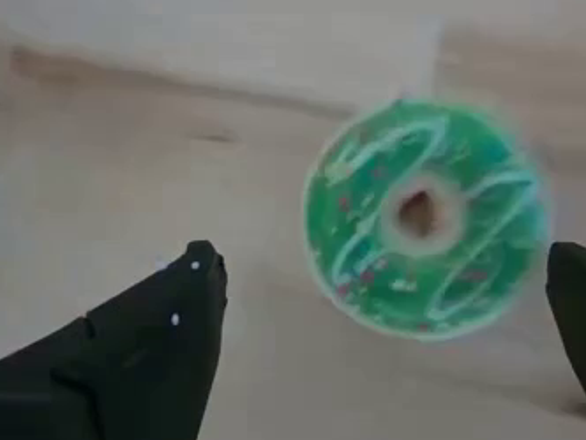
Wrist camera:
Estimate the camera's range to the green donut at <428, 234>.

0.113 m

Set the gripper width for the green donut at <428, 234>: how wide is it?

0.047 m

